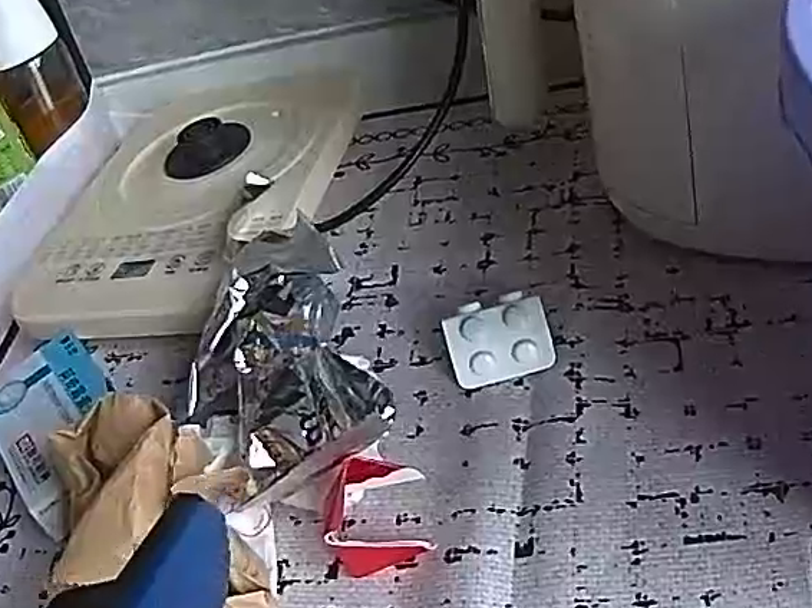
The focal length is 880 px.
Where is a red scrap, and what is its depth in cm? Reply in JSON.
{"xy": [375, 558], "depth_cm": 29.4}
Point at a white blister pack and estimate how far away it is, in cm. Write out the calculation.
Location: (498, 340)
Endpoints: (448, 354), (548, 328)
Size in pixels = √((548 - 448)² + (354 - 328)²) = 103 px
Real size ≈ 4.2 cm
Depth = focal length · real size / size in pixels = 880 · 4.2 / 103 = 35.9 cm
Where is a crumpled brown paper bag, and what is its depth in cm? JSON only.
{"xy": [129, 466], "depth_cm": 27.9}
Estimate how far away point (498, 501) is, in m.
0.31
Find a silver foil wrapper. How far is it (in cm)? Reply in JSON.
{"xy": [287, 366], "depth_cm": 32.8}
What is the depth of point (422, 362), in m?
0.38
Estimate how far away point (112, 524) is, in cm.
26.6
